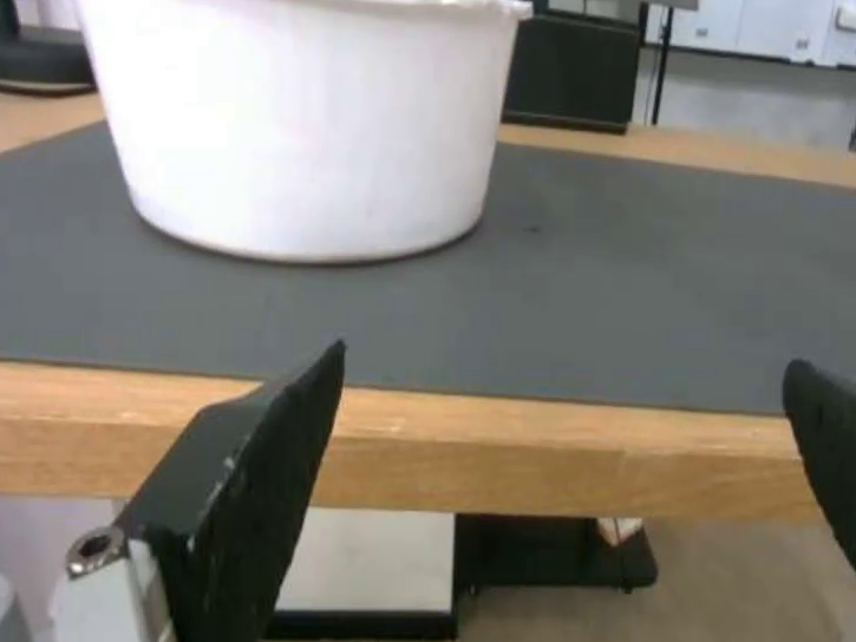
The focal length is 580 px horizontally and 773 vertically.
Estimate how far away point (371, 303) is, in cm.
25.8
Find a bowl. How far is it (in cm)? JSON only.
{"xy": [295, 116], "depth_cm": 23.9}
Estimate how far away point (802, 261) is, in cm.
38.1
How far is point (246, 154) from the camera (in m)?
0.245
